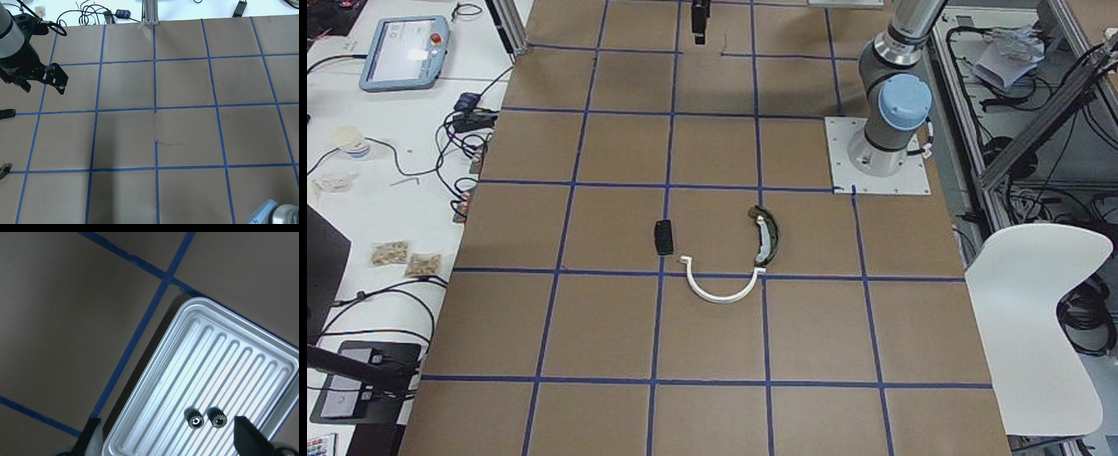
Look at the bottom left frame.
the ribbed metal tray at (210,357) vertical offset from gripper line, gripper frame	26 millimetres up
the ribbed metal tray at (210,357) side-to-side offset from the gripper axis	66 millimetres right
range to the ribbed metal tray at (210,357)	283 millimetres
